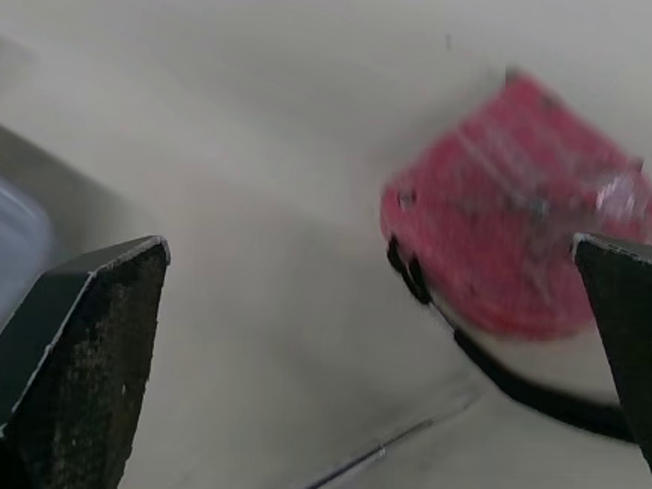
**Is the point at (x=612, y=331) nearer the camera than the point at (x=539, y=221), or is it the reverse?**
the point at (x=612, y=331)

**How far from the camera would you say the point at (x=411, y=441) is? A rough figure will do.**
about 127 millimeters

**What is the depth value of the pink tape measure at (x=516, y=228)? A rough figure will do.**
about 137 millimeters

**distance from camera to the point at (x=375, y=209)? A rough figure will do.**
about 152 millimeters

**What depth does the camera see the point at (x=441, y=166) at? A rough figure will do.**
about 145 millimeters

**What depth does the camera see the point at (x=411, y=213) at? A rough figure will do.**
about 141 millimeters

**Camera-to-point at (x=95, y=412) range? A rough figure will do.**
about 70 millimeters

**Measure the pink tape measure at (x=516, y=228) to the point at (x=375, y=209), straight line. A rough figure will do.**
about 35 millimeters

